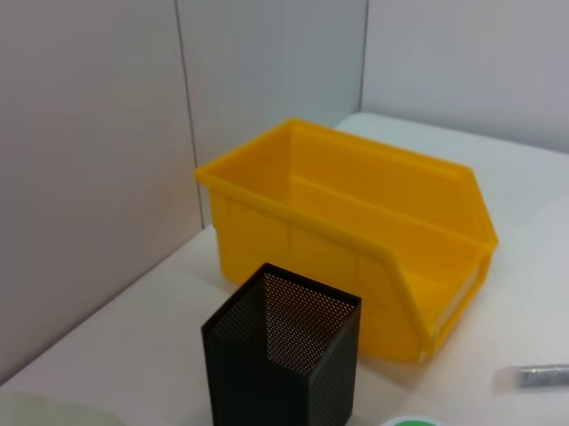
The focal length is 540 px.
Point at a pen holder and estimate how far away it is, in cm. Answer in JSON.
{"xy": [284, 355], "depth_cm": 39.9}
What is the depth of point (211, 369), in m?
0.337
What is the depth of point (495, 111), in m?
0.792
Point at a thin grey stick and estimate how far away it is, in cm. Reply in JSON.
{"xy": [533, 376], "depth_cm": 41.0}
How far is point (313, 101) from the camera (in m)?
0.736
